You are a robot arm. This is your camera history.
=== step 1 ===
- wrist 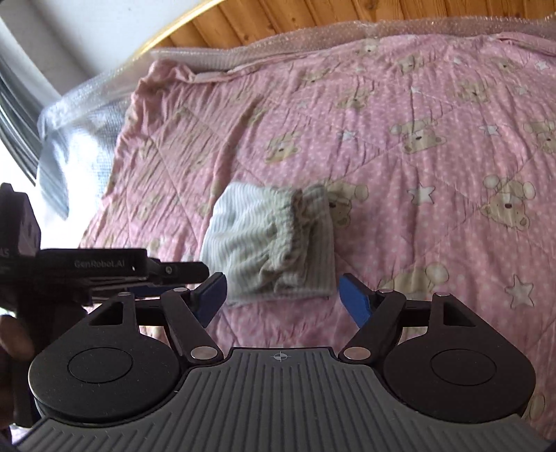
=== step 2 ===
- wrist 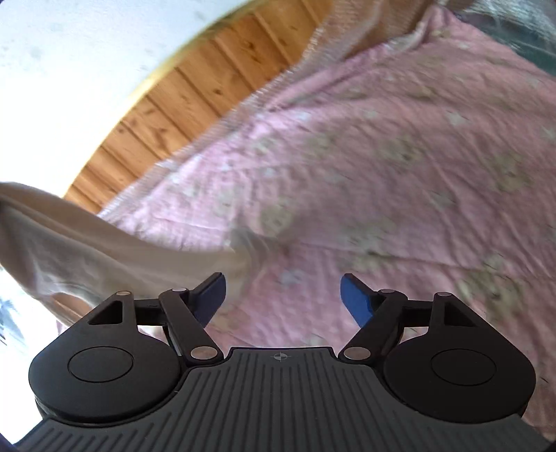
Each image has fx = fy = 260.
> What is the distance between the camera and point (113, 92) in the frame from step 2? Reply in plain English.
The depth of point (113, 92) in the frame from step 2 is 426 mm.
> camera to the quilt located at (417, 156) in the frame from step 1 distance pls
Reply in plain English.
As far as I can tell, the quilt located at (417, 156) in the frame from step 1 is 237 mm from the camera.
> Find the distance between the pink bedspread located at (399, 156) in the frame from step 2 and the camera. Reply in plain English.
The distance between the camera and the pink bedspread located at (399, 156) in the frame from step 2 comes out to 272 mm.
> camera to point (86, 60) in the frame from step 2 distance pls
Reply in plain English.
From where the picture was taken, point (86, 60) in the frame from step 2 is about 353 mm away.
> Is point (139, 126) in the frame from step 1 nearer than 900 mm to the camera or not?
yes
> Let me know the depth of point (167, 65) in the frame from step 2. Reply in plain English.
Point (167, 65) in the frame from step 2 has a depth from the camera of 414 mm.
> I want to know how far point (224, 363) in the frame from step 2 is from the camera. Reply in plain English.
The z-distance from the camera to point (224, 363) in the frame from step 2 is 53 mm.
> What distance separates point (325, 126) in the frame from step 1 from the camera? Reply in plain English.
The distance from the camera to point (325, 126) in the frame from step 1 is 328 mm.
